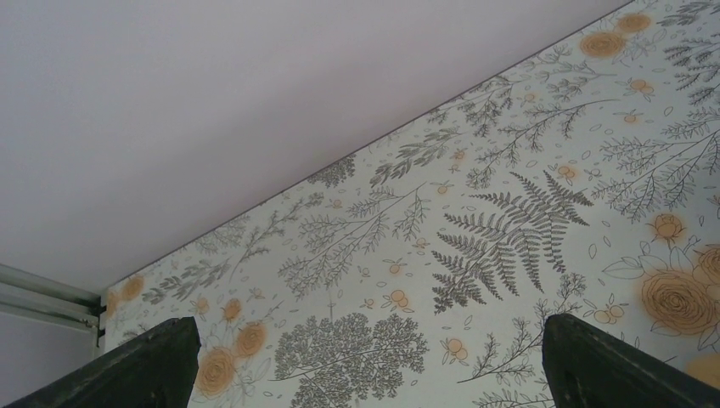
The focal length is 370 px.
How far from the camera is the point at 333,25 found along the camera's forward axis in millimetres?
322

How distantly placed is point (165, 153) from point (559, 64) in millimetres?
407

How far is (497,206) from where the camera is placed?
0.32 meters

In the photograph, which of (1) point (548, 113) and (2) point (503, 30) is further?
(2) point (503, 30)

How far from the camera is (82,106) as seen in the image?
296mm

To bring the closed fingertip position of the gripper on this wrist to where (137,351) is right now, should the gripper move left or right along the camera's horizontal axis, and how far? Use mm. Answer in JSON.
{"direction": "left", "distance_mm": 46}

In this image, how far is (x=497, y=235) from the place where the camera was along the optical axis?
12.21 inches

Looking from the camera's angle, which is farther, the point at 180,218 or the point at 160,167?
the point at 180,218

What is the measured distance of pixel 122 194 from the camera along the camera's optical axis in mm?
361

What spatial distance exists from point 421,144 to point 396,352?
205mm

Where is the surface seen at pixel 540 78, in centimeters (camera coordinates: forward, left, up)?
(37.9, -18.6, 12.9)

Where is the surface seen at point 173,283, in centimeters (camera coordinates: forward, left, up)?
(39.4, 20.3, -8.7)

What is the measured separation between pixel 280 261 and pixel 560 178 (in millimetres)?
270

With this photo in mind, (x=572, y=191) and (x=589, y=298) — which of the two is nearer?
(x=589, y=298)

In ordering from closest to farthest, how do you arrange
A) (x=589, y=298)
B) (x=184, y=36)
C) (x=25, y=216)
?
(x=589, y=298) < (x=184, y=36) < (x=25, y=216)

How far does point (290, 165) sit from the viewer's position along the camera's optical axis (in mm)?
407

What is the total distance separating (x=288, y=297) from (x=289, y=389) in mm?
78

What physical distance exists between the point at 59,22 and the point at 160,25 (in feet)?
0.20

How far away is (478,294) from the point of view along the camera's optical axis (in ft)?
0.95

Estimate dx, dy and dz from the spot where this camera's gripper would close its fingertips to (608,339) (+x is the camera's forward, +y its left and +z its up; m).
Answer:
(-0.021, -0.048, 0.007)

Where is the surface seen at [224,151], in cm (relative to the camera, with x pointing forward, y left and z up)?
(36.9, 13.8, 5.1)

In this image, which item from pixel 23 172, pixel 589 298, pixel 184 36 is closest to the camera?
pixel 589 298

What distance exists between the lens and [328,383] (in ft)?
0.96

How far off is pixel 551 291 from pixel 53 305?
49.2 cm

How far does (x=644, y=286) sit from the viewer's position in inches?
10.14

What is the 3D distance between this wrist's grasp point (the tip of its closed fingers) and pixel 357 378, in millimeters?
217

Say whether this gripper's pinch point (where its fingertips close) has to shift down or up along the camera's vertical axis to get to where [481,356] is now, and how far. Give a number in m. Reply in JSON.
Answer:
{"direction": "down", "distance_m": 0.078}
